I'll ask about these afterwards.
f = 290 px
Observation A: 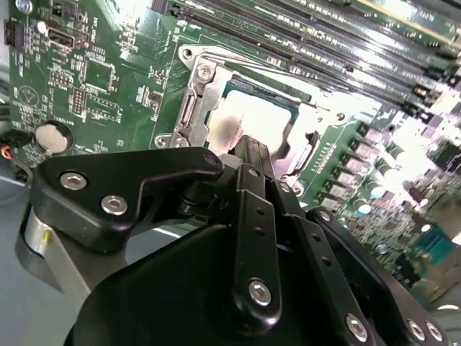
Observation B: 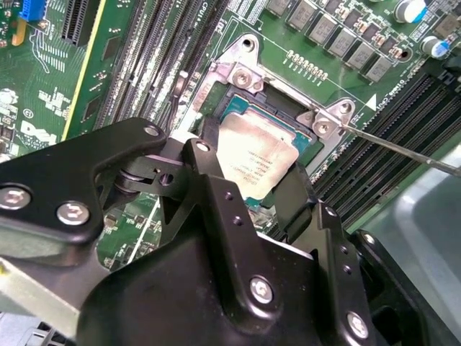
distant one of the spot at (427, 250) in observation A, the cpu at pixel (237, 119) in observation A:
spot at (427, 250) in observation A
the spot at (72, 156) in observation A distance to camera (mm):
81
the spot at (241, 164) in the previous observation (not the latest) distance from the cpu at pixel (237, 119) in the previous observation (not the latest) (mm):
41
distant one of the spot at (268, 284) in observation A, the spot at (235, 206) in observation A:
spot at (235, 206) in observation A
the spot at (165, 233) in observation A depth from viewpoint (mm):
213
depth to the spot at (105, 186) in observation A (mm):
77
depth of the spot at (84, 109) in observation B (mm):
123
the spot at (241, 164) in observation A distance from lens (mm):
131
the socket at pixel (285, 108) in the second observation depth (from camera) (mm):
142
